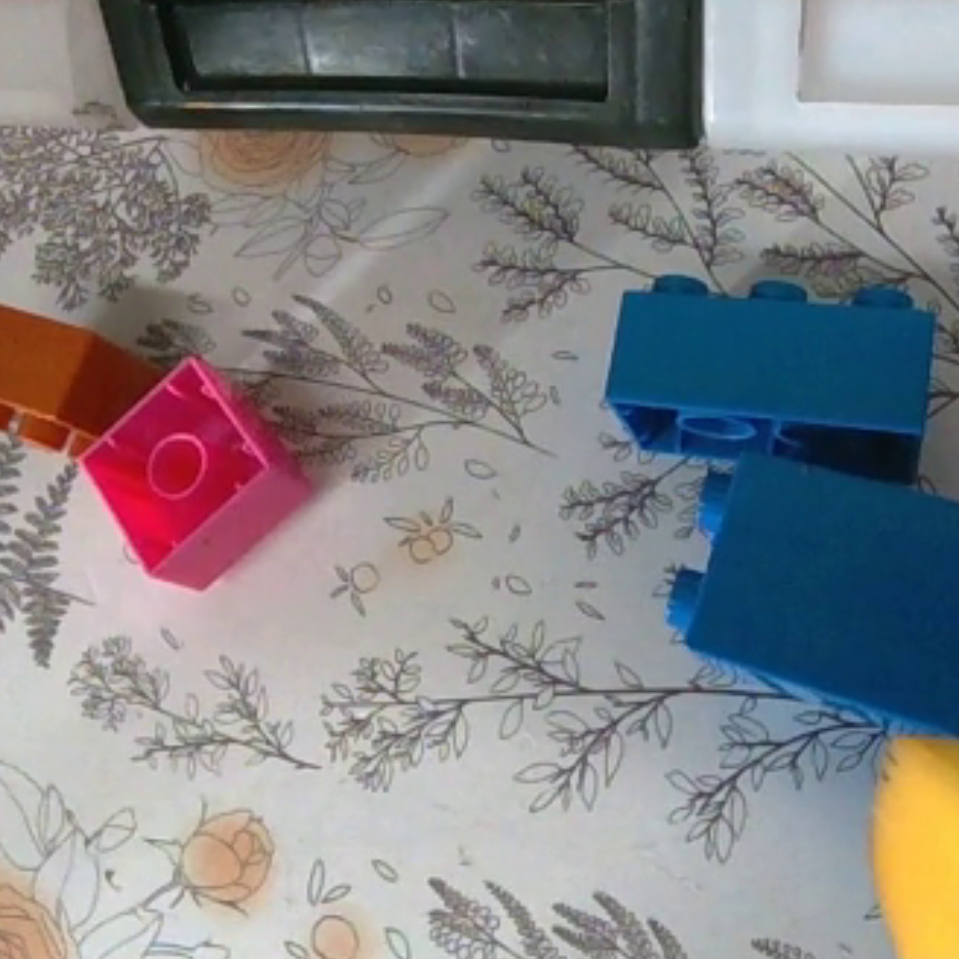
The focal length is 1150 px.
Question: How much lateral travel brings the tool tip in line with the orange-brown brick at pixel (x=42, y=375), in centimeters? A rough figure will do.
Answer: Roughly 7 cm left.

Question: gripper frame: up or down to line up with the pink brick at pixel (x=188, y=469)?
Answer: Move the gripper down.

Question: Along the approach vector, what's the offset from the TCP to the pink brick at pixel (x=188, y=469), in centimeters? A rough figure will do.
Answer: Around 12 cm to go.

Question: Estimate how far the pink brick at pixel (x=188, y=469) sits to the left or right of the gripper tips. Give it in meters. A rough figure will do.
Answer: My estimate is 0.04 m left.

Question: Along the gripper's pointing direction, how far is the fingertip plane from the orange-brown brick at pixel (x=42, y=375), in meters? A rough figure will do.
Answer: Around 0.14 m forward.

